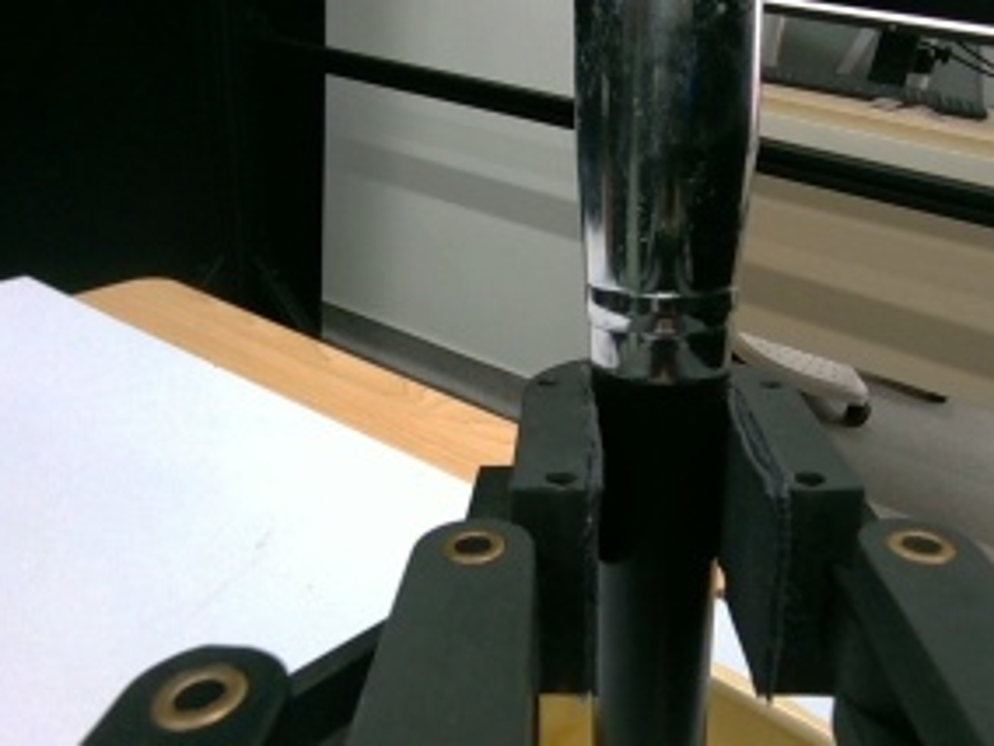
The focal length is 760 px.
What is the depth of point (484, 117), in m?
1.516
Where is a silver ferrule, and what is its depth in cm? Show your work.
Location: (666, 12)
Opposite edges: (579, 173), (750, 173)
Span in the image = 750 - 579 = 171 px
Actual span ≈ 1.7 cm
Distance = focal length × actual span / span in the image = 760 × 1.7 / 171 = 7.6 cm
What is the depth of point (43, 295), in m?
0.530
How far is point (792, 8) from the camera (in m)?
1.556
